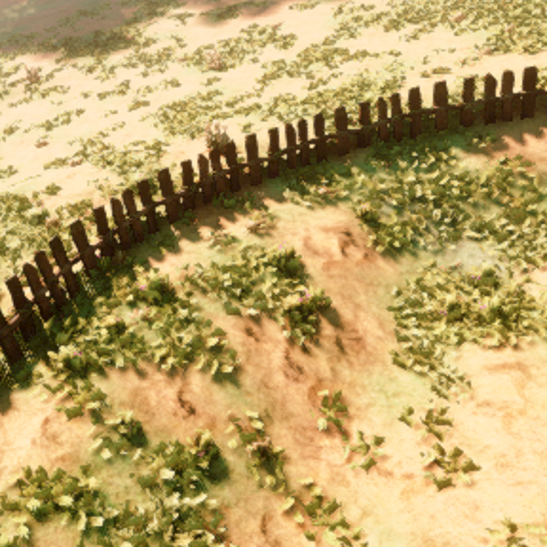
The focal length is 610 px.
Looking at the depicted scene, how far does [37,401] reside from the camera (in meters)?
9.27

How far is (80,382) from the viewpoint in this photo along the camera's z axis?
976 centimetres

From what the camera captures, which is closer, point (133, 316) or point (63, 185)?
point (133, 316)

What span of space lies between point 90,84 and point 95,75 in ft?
3.46

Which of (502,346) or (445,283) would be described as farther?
(445,283)

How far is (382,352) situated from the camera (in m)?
12.1

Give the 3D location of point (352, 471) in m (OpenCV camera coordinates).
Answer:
(1.16, 3.17, 10.39)

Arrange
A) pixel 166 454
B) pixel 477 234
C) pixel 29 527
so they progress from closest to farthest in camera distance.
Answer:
pixel 29 527
pixel 166 454
pixel 477 234

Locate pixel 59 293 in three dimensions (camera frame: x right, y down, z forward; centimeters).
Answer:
(-408, 37, 1102)

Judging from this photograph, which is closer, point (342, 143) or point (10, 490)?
point (10, 490)

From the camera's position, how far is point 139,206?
13993mm

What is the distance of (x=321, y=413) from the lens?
1104 centimetres

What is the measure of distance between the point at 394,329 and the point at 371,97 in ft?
26.8

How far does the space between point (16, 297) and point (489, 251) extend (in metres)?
9.96

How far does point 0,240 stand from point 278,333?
6.57m

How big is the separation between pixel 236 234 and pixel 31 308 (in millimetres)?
4937

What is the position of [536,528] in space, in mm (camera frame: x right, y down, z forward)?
(3467, 3461, 9342)

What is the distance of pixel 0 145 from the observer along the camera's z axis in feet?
69.1

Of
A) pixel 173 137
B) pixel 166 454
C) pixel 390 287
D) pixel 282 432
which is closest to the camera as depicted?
pixel 166 454

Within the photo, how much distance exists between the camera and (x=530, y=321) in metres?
12.3

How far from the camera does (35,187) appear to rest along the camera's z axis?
15.1m

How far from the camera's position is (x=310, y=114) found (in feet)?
58.4

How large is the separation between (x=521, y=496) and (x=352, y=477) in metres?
2.35
